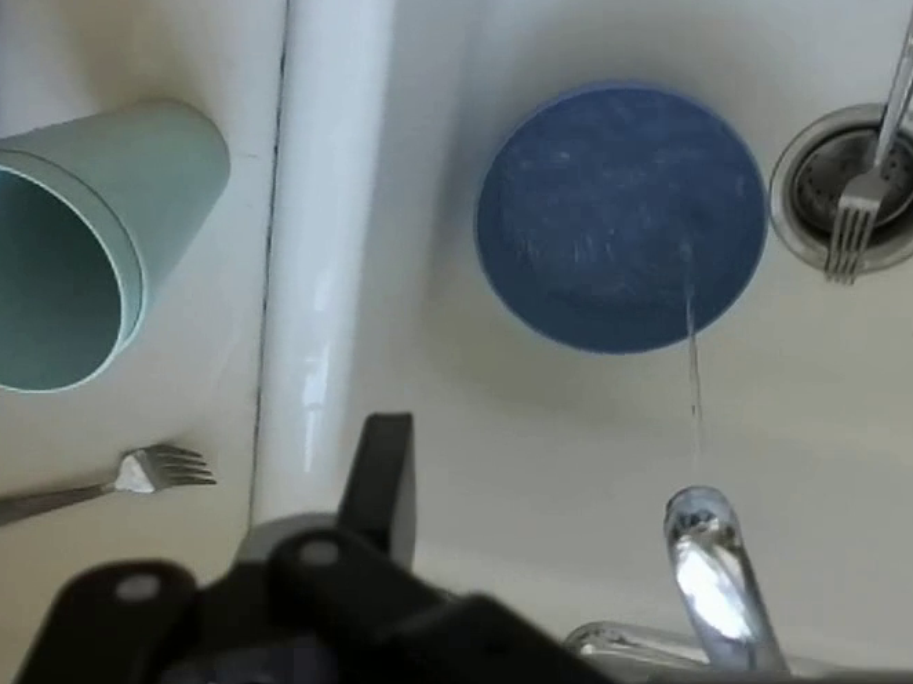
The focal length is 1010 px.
To crop the fork near (887, 128) out of the photo while keeping the spout near (724, 589), which edge should you trim from: bottom or top?
Answer: top
To move the blue bowl near (621, 219) farther from the frame's centre, would a left or right pan of the camera help?
Answer: left
Measuring distance in pixels from the image's bottom edge, which of the spout near (724, 589) or the fork near (887, 128) is farther?
Answer: the fork
To carry the fork near (887, 128) over to the spout near (724, 589), should the arm head toward the left side of the frame?
Answer: yes
If an ultrasonic sensor beside the lens pinged both, which echo would return first: the fork near (887, 128) or the spout near (724, 589)?
Answer: the spout
Poking the spout near (724, 589) so it moves away from the image's vertical centre line: left or right side?
Answer: left
